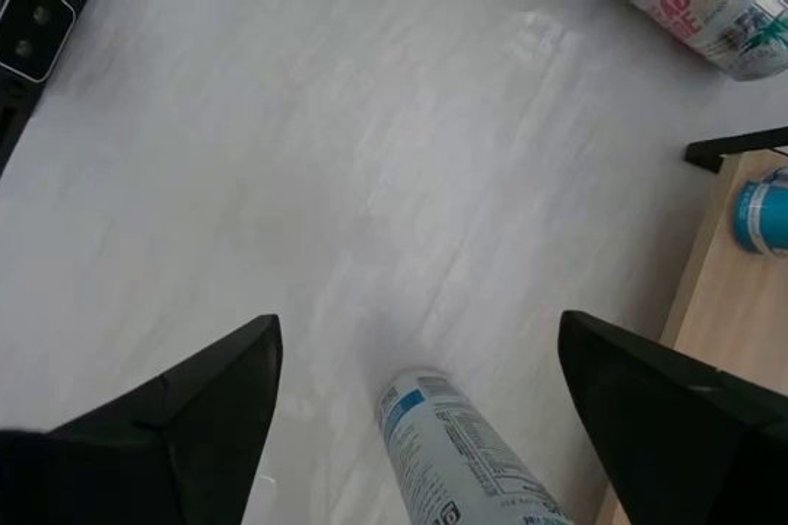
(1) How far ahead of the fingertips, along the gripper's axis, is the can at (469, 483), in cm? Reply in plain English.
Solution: In the pointing direction, the distance still to close between the jaws and the can at (469, 483) is 5.0 centimeters.
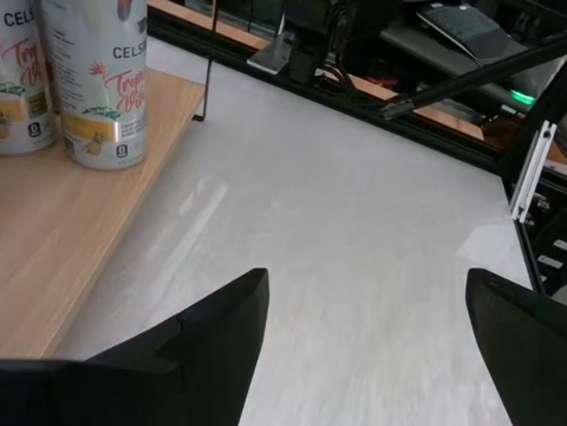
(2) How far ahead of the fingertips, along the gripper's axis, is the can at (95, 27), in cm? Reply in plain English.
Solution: In the pointing direction, the distance still to close between the jaws and the can at (95, 27) is 14.7 centimeters.
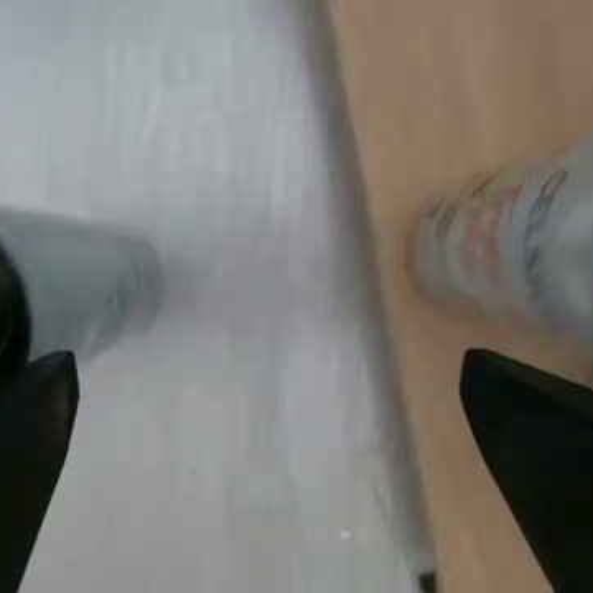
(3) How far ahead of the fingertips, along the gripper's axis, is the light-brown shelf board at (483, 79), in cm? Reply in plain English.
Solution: In the pointing direction, the distance still to close between the jaws and the light-brown shelf board at (483, 79) is 12.8 centimeters.
